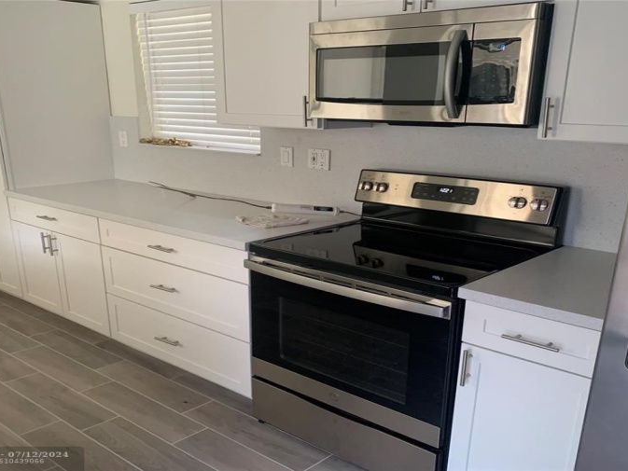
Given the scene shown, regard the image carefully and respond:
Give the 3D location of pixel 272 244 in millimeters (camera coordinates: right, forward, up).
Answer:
(-160, 2031, -37)

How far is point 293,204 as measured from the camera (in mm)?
2628

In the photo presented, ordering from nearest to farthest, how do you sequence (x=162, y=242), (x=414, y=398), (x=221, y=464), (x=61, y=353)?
1. (x=414, y=398)
2. (x=221, y=464)
3. (x=162, y=242)
4. (x=61, y=353)

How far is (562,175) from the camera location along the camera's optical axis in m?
1.91

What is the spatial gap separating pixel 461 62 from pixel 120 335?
2239 millimetres

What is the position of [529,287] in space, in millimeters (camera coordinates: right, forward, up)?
(636, 1526, -154)

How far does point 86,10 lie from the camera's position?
3.45 m

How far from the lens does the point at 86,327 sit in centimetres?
323

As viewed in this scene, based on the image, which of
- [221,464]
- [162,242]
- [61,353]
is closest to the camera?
[221,464]

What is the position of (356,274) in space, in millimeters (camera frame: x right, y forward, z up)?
(143, 1726, -131)

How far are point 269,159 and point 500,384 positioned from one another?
5.74 ft

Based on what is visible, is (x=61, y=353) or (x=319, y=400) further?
(x=61, y=353)

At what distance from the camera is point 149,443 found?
2160 millimetres

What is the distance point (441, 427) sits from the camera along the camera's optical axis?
5.43 ft

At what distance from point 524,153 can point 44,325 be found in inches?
119

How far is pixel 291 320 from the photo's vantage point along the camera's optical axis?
199 centimetres

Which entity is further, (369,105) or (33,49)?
(33,49)

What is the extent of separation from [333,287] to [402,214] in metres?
0.64

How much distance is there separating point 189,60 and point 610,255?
2524mm

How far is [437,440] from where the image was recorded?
1671 millimetres

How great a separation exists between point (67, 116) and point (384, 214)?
2.40 m

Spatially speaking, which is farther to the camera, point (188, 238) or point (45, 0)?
point (45, 0)

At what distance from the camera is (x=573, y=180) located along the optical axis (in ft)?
6.19
